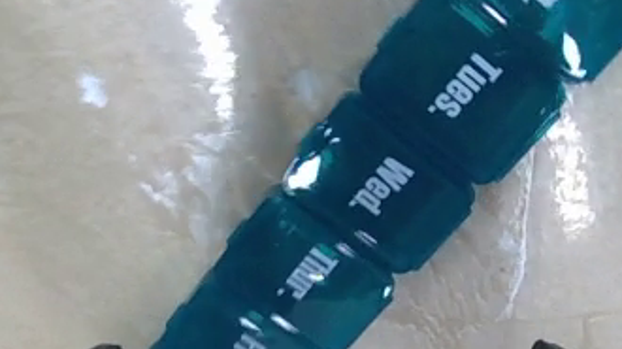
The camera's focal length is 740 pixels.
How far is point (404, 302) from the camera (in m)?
0.21
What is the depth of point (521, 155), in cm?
16.4
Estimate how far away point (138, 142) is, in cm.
19.4
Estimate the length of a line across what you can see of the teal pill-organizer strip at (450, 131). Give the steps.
True size: about 3.9 cm
Edge pixels: (370, 59), (500, 177)
Size in the image = sqrt((500 - 370)^2 + (177 - 59)^2) = 176 px
